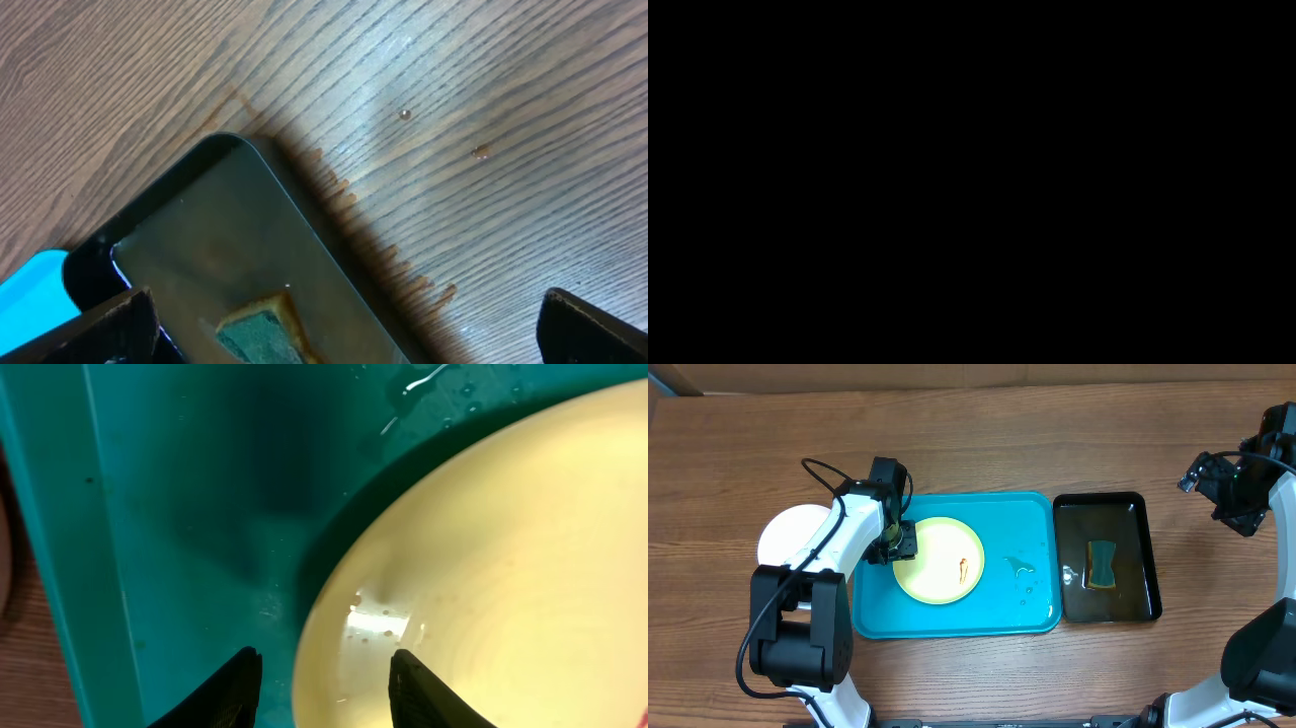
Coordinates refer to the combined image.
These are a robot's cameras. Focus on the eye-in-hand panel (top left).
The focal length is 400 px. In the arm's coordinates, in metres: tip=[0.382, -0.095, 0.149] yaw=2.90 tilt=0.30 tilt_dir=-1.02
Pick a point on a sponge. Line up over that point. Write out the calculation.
Sponge: pixel (258, 342)
Where the gripper would land: (401, 165)
Gap right in the image ≈ -0.089 m
Gap up in the image ≈ -0.121 m
Image right, in the arm's axes = (cos(yaw), sin(yaw)) = (cos(2.90), sin(2.90)) = (-0.971, 0.239)
Image up, in the arm's axes = (-sin(yaw), cos(yaw)) = (-0.239, -0.971)
Move = gap right · image right + gap up · image up = -0.089 · (-0.971, 0.239) + (-0.121) · (-0.239, -0.971) = (0.115, 0.096) m
Goal = tip + move = (0.382, -0.095) + (0.115, 0.096) = (0.497, 0.001) m
Distance to move = √(0.115² + 0.096²) = 0.150 m
Lined up already (within 0.02 m)? 0.150 ≥ 0.02, so no
